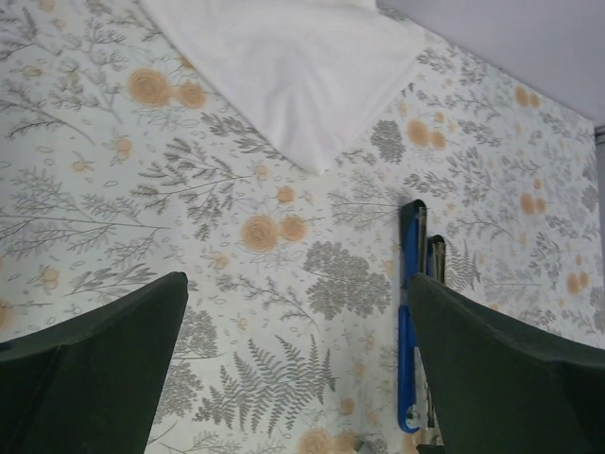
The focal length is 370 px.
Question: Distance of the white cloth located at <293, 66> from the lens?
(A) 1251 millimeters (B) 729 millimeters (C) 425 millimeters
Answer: C

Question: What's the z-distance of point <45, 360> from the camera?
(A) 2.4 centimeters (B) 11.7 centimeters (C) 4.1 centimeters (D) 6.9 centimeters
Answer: D

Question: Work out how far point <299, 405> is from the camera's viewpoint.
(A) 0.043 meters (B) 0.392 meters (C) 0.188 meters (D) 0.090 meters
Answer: B

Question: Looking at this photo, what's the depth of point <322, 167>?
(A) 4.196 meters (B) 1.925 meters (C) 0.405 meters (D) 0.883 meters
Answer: C

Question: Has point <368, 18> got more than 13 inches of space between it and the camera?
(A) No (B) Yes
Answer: B

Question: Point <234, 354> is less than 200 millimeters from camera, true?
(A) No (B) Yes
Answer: A

